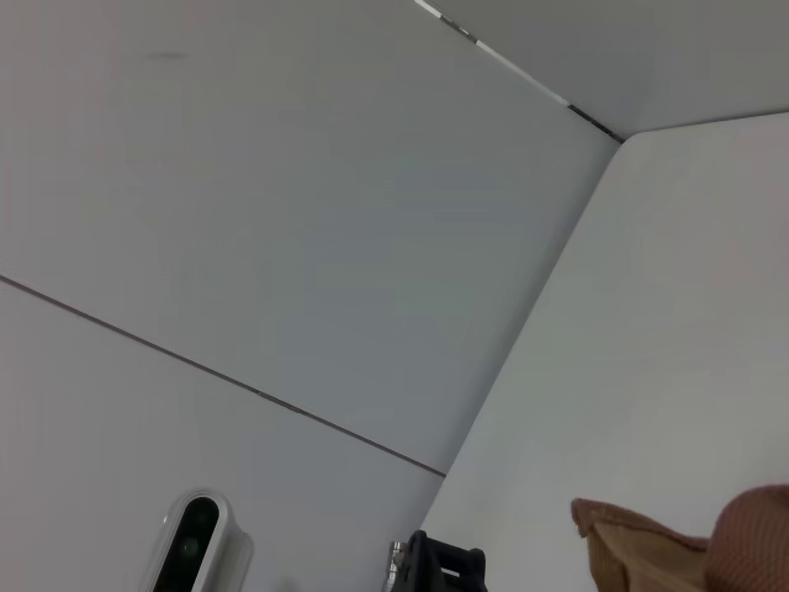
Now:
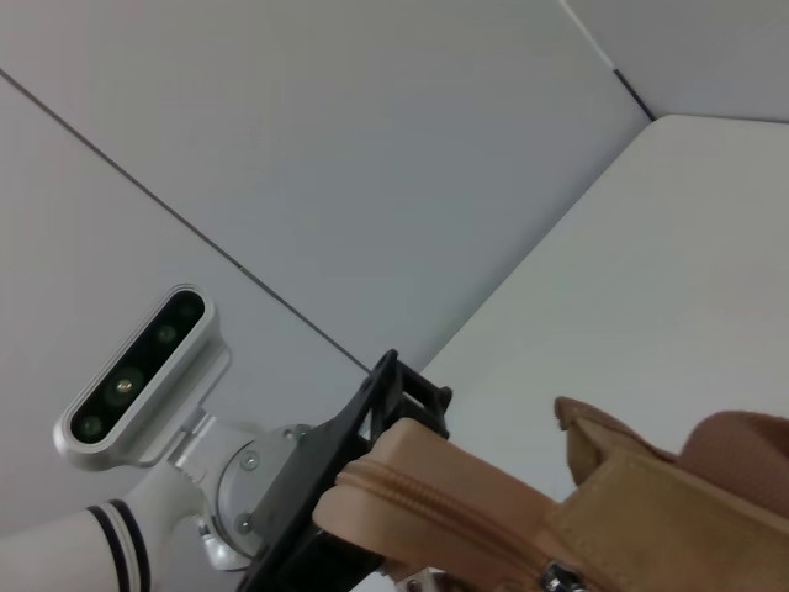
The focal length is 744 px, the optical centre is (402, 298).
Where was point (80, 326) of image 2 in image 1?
[131, 517]
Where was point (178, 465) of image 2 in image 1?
out of view
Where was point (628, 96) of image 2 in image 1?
[589, 128]
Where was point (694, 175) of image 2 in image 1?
[677, 190]
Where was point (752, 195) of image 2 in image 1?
[740, 197]
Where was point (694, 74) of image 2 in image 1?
[644, 94]
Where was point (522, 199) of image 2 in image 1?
[519, 257]
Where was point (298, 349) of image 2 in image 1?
[347, 472]
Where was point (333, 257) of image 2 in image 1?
[353, 371]
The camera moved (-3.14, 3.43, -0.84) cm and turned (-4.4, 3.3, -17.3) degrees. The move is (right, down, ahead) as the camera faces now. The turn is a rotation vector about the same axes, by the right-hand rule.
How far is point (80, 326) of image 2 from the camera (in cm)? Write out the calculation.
In image 1: (131, 517)
Lens distortion: small
Without the rotation = (131, 517) rotated by (4.4, -3.3, 17.3) degrees = (41, 365)
Parallax in x = 41 - 80 = -39 px
Pixels from centre = 41 - 402 = -361 px
Depth = (focal length · move right - pixels from centre · move ahead) / parallax = (744 · (-3.14) - (-361) · (-0.84)) / (-39) = (-2336.16 - 303.24) / (-39) = -2639.4 / (-39) = 67.7 cm
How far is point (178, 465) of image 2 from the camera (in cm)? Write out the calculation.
In image 1: out of view, so can't triangulate
Estimated depth ≈ 35.6 cm
